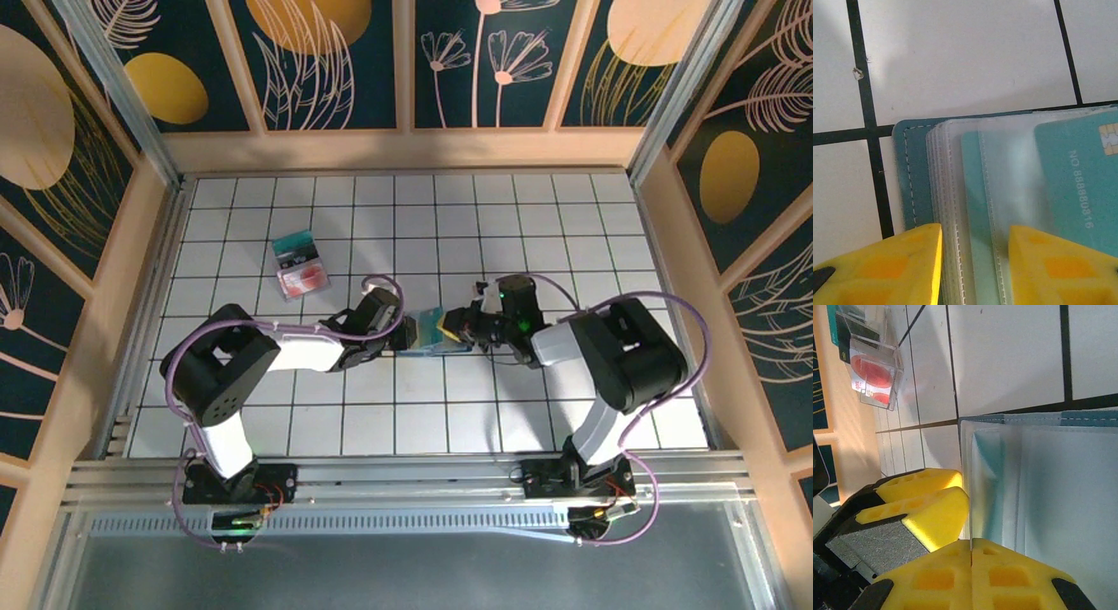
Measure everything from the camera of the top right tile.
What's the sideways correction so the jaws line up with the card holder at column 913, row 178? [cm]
left: 2.1 centimeters
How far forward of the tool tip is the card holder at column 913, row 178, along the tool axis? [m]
0.010 meters
